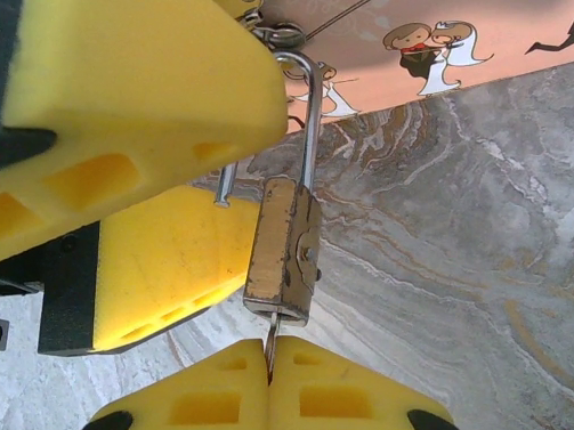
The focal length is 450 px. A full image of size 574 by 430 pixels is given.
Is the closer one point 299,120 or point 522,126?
point 522,126

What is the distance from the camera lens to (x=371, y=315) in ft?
0.490

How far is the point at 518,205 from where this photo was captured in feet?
0.445

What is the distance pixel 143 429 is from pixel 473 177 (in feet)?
0.404

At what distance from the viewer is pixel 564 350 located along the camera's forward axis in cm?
12.0

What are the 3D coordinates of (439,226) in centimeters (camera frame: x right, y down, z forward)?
(4.9, 0.4, 14.6)

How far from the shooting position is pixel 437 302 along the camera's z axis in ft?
0.457

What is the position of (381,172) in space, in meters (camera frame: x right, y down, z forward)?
(0.034, -0.015, 0.163)

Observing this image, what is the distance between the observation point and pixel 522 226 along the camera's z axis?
134 millimetres

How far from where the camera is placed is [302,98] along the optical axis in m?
0.164

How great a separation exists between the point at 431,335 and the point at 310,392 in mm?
76

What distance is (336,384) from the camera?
74 millimetres

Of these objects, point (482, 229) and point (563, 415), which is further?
point (482, 229)

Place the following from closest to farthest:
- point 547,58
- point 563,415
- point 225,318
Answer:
1. point 563,415
2. point 547,58
3. point 225,318

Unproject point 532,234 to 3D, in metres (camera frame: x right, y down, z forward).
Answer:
(0.071, 0.005, 0.132)

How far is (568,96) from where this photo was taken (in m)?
0.137

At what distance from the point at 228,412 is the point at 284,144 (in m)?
0.134

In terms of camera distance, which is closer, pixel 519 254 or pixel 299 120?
pixel 519 254

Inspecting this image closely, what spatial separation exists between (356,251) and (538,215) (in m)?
0.057

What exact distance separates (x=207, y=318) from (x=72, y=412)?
8.9cm

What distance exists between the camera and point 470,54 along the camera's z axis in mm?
136

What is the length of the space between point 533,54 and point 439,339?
9.1cm

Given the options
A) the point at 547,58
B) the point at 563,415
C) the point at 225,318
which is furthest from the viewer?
the point at 225,318
